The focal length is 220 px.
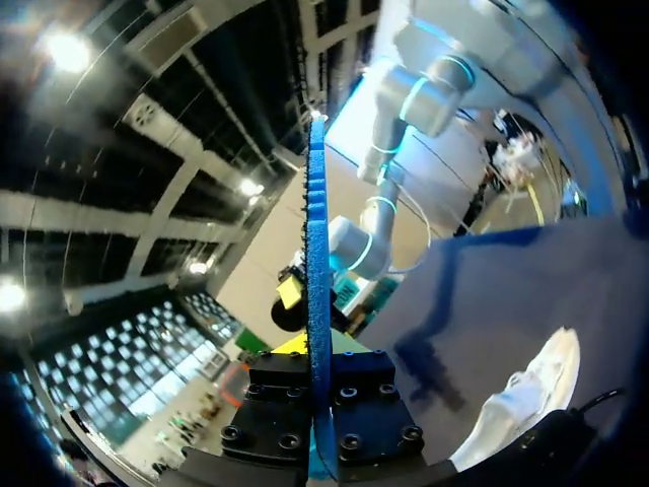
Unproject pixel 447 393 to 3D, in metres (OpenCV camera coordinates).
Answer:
(0.281, 0.324, 0.338)

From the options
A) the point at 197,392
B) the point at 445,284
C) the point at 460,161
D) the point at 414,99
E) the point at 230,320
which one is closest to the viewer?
the point at 414,99

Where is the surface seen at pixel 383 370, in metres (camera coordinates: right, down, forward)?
(0.024, 0.048, 0.072)

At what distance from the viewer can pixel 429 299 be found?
0.703 m

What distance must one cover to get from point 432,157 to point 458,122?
0.831 metres

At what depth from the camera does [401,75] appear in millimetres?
306

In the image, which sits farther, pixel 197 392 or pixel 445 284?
pixel 197 392

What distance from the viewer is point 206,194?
525.8 cm

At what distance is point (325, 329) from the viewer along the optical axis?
76mm

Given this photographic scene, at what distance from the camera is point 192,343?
226.62 inches

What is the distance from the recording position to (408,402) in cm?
41.6

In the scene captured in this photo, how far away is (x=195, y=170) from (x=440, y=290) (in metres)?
5.477

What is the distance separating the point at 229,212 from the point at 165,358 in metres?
5.419

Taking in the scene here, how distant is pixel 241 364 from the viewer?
308.9 cm

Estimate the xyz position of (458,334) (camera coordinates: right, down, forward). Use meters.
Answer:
(0.360, 0.227, 0.451)

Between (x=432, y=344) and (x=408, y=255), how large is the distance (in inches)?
69.93

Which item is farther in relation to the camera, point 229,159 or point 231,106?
point 229,159

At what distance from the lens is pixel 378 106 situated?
381 millimetres

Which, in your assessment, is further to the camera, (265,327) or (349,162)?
(265,327)

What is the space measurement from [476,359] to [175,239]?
6994mm

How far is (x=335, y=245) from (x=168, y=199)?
5.419 meters

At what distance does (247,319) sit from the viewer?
8.440 ft

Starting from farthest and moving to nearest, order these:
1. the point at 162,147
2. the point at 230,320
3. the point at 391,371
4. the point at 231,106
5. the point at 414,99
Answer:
1. the point at 230,320
2. the point at 231,106
3. the point at 162,147
4. the point at 414,99
5. the point at 391,371
